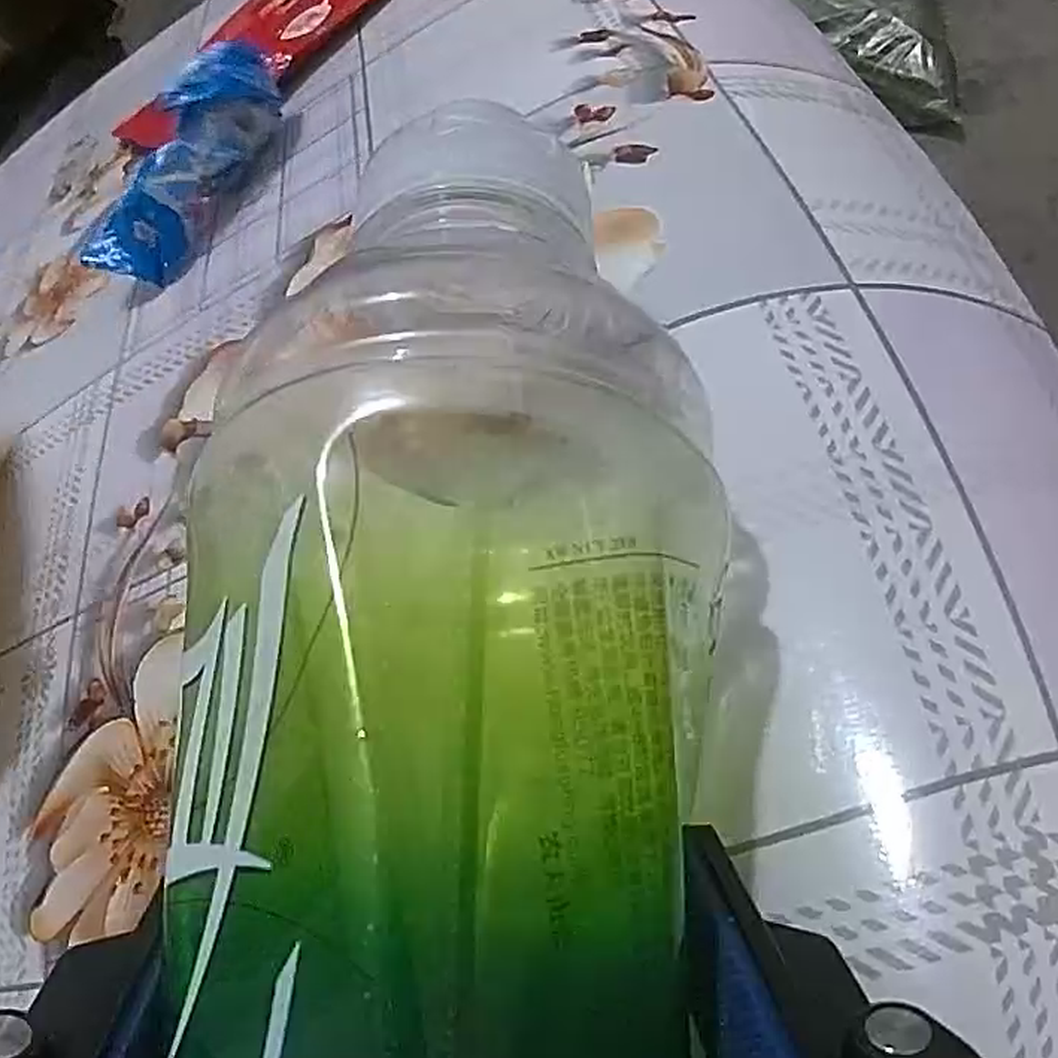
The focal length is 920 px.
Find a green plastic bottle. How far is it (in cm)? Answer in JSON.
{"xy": [454, 518], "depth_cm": 9.0}
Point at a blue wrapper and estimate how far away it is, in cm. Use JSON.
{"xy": [223, 100], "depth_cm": 26.5}
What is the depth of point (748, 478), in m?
0.143
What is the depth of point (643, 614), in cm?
9.3
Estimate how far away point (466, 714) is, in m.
0.085
